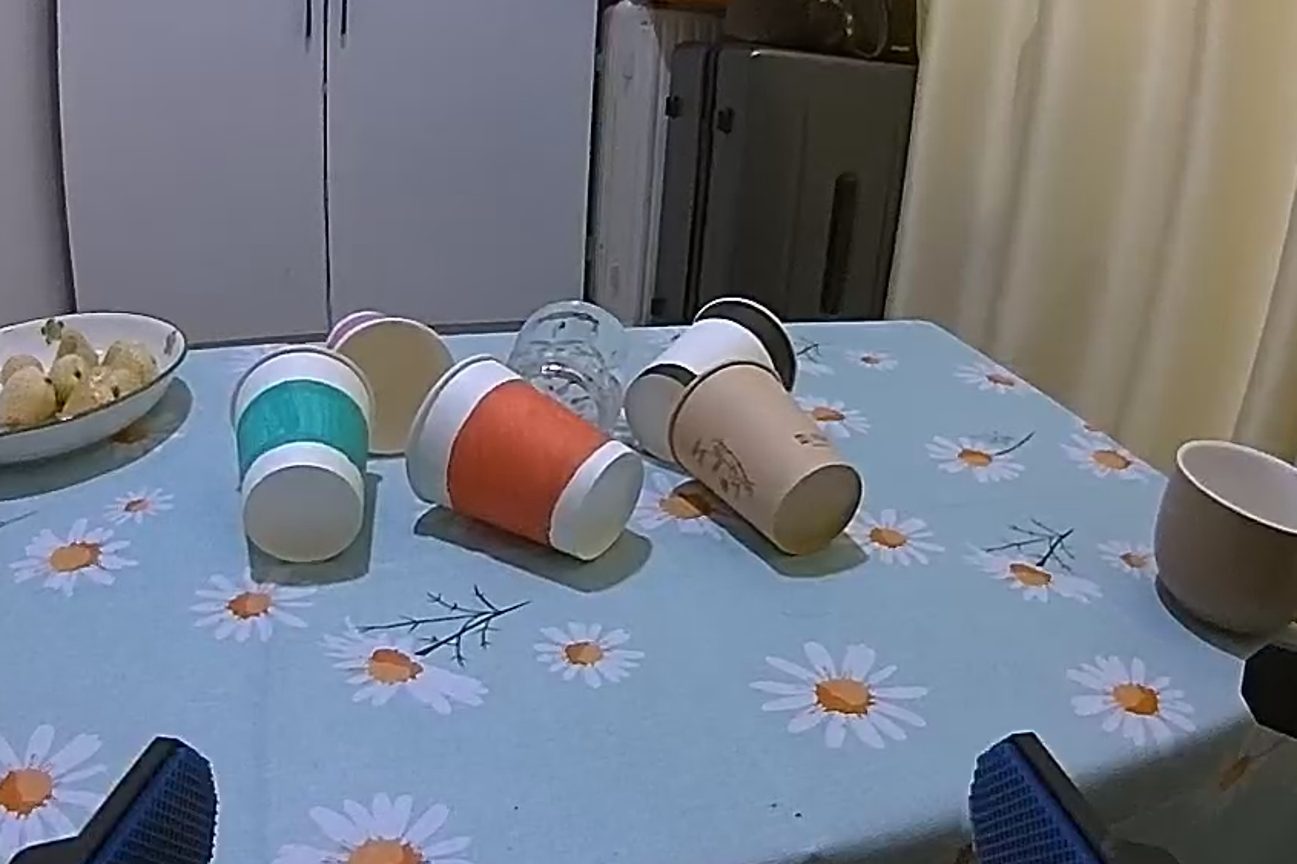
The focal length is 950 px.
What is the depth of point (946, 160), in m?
1.32
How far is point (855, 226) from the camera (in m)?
1.40
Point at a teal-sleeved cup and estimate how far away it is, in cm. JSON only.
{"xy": [300, 410], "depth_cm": 41.7}
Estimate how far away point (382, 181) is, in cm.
166.1
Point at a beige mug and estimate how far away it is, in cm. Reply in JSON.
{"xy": [1254, 528], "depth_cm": 35.6}
